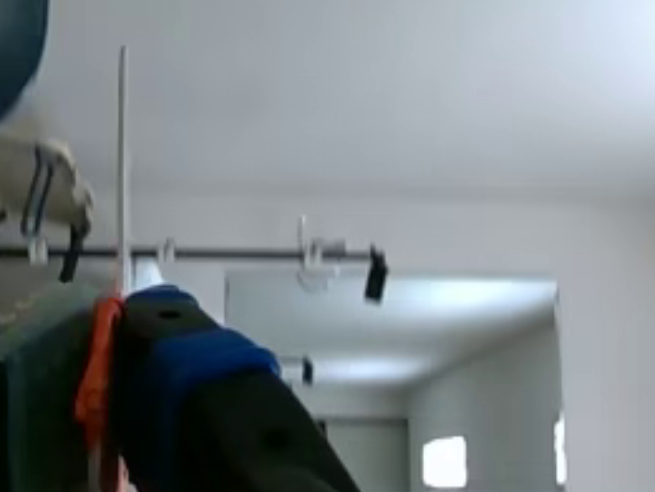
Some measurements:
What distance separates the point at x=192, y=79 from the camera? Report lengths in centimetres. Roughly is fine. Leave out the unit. 203
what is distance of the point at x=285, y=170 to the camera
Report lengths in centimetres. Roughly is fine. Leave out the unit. 252
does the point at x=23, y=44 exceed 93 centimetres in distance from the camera No.
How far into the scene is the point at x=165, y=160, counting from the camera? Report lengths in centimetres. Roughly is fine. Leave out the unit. 243
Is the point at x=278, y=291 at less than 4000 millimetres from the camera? Yes.
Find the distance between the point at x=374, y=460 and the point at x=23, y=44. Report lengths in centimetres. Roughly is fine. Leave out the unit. 251
